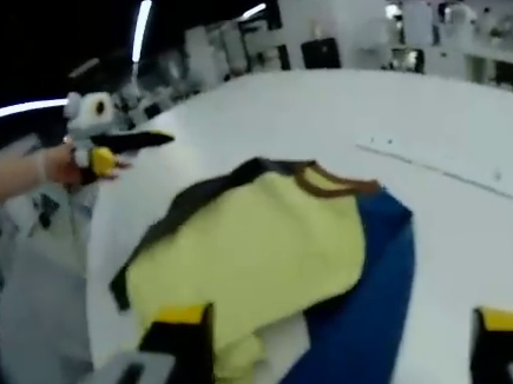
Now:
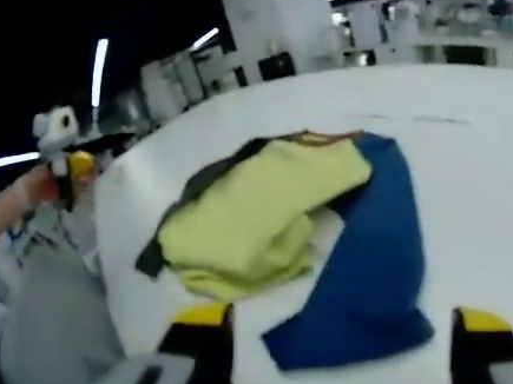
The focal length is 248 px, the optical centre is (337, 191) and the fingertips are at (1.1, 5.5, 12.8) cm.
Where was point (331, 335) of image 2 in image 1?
out of view
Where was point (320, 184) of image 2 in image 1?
[302, 267]
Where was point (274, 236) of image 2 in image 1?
[225, 343]
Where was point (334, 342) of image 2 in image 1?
out of view
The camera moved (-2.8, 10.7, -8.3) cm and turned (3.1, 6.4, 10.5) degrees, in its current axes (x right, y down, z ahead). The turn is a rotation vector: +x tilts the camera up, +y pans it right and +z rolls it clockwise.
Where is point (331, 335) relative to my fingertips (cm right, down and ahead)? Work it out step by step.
Match in image 1: out of view, so can't triangulate
Depth ~ 15.1 cm
Right of the camera ~ -0.4 cm
Down from the camera ~ 9.9 cm
From the fingertips = (right, down, depth) - fingertips = (-0.4, 9.9, 15.1) - (1.1, 5.5, 12.8) = (-1.5, 4.4, 2.3) cm
Between the fingers? no
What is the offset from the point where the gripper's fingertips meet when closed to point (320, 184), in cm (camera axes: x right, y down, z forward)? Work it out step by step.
Match in image 1: (302, 267)
Lens distortion: small
Corrected for the turn = (302, 267) rotated by (-3.1, -6.4, -10.5) degrees = (289, 291)
Shift in y = 291 - 184 = 107 px
Pixels from centre = 291 - 191 = 100 px
Depth = (focal length * move down - pixels from centre * move ahead) / shift = (248 * 10.7 - 100 * (-8.3)) / 107 = (2653.6 - (-830)) / 107 = 3483.6 / 107 = 32.6 cm
Right of the camera = (x - centre x) * depth / focal length = (320 - 337) * 32.6 / 248 = -2.2 cm
Down from the camera = (y - centre y) * depth / focal length = (184 - 191) * 32.6 / 248 = -0.9 cm
From the fingertips = (right, down, depth) - fingertips = (-2.2, -0.9, 32.6) - (1.1, 5.5, 12.8) = (-3.3, -6.4, 19.8) cm
Between the fingers? no
